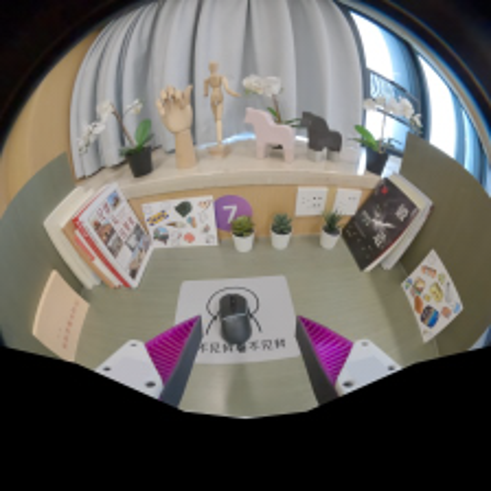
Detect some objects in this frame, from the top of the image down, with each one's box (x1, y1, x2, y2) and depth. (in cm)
1. wooden mannequin figure: [204, 61, 241, 158], 39.4 cm
2. white potted orchid: [243, 75, 300, 127], 38.4 cm
3. wooden hand model: [156, 85, 195, 169], 35.3 cm
4. white potted orchid: [77, 99, 153, 178], 41.6 cm
5. pink horse figurine: [243, 107, 296, 162], 44.0 cm
6. black horse figurine: [300, 112, 342, 151], 44.3 cm
7. black book: [342, 180, 419, 272], 41.8 cm
8. red and white book: [72, 184, 153, 287], 36.3 cm
9. sticker sheet: [142, 195, 217, 248], 50.6 cm
10. small potted succulent: [320, 210, 342, 250], 51.4 cm
11. small potted succulent: [272, 215, 292, 250], 51.2 cm
12. small potted succulent: [230, 215, 254, 252], 49.0 cm
13. red and white book: [75, 230, 123, 287], 32.9 cm
14. white mouse pad: [175, 276, 300, 364], 40.7 cm
15. black computer mouse: [219, 294, 252, 351], 35.3 cm

